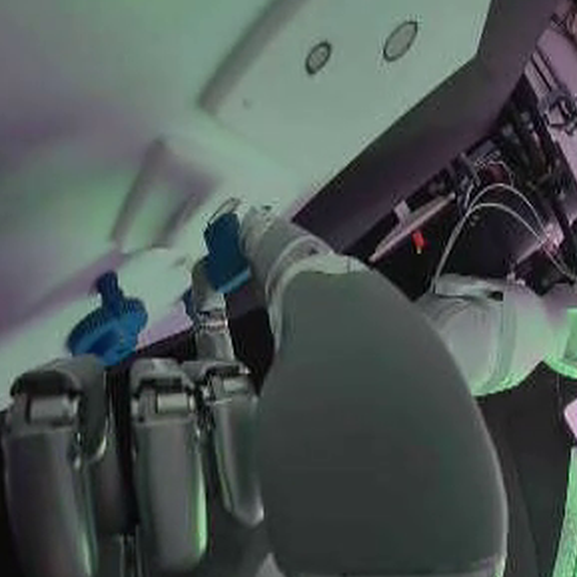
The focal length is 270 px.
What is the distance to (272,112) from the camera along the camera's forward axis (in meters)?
0.110

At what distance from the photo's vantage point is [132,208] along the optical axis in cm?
10.2

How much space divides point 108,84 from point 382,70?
12.9 cm

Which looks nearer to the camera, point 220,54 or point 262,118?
point 220,54

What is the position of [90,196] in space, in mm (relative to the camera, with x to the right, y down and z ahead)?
(-73, -30, 83)

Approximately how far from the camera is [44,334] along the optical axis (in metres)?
0.119

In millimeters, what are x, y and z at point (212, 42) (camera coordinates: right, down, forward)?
(-23, -64, 73)

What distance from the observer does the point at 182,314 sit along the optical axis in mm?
276

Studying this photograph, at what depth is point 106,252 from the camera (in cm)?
11.5

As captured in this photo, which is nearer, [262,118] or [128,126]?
[128,126]

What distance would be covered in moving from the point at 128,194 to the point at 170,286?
10.9 cm

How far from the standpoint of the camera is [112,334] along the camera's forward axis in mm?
156

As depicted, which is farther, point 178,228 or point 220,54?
point 178,228

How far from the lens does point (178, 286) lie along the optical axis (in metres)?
0.210

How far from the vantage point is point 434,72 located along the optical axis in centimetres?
15.8

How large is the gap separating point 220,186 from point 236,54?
5.9cm

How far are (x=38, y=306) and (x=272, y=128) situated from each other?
0.136m
